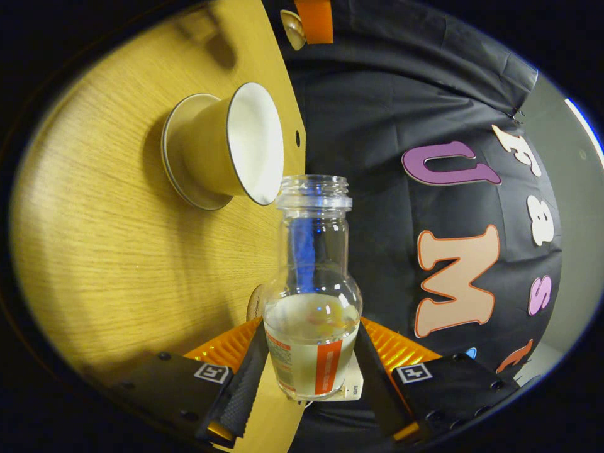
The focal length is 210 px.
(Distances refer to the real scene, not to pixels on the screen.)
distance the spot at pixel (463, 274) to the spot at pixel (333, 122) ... 754 millimeters.
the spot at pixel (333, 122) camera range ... 678 millimeters.
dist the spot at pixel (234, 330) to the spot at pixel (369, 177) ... 604 millimeters.
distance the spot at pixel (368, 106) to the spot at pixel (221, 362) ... 922 millimeters.
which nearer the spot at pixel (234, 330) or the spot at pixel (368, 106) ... The spot at pixel (234, 330).
